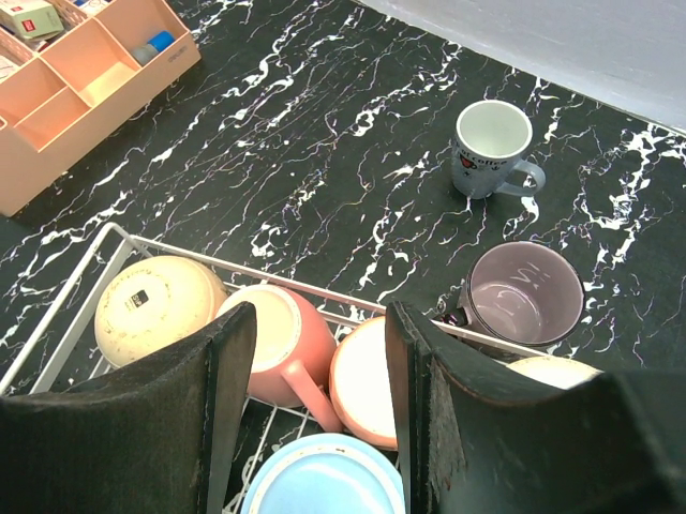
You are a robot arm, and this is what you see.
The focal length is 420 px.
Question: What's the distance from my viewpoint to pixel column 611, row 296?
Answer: About 15.9 inches

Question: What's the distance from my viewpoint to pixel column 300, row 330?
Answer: About 10.4 inches

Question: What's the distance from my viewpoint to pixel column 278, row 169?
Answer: About 19.6 inches

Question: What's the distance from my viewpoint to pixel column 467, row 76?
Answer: About 21.1 inches

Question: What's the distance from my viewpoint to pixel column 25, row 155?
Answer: About 18.8 inches

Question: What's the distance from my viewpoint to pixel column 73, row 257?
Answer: About 18.6 inches

